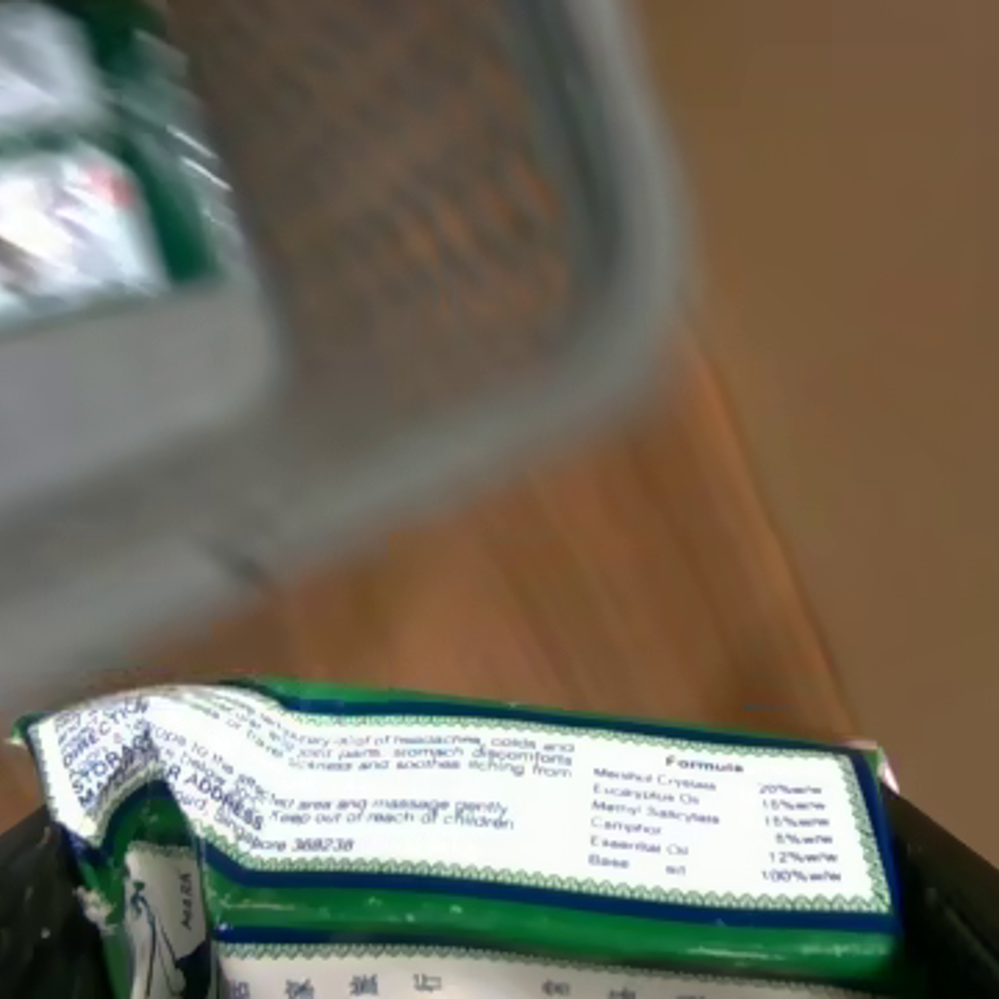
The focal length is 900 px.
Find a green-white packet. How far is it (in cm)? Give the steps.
Pixel: (320, 878)
Edge pixels: (70, 840), (886, 840)
Apparent size = 886 - 70 = 816 px
Actual size ≈ 6.7 cm
Depth = focal length * actual size / apparent size = 900 * 6.7 / 816 = 7.4 cm
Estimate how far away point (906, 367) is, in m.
0.56
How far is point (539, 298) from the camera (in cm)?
30.9
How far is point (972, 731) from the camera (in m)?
0.66
